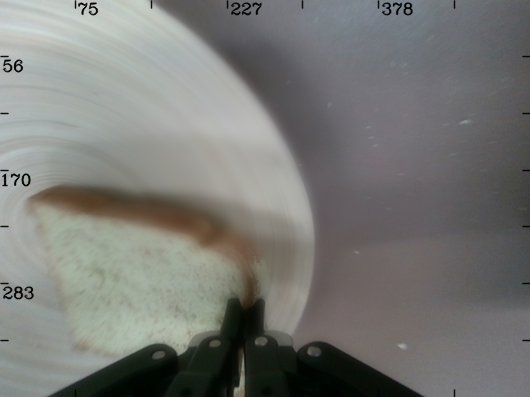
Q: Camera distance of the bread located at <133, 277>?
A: ~17.7 cm
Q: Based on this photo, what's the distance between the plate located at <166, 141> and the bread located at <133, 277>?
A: ~7.8 cm
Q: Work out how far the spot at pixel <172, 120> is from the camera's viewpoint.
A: ~16.5 cm
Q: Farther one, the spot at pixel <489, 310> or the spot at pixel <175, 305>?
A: the spot at pixel <489, 310>
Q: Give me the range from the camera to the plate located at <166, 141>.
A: ~17.2 cm
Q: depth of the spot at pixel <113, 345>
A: ~19.7 cm
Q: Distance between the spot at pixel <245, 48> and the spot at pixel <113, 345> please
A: ~19.2 cm
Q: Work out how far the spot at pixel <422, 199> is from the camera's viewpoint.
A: ~21.4 cm
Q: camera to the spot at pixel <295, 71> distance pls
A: ~17.7 cm
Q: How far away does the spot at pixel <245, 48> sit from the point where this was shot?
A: ~17.1 cm
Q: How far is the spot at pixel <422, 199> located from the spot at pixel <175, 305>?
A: ~17.0 cm
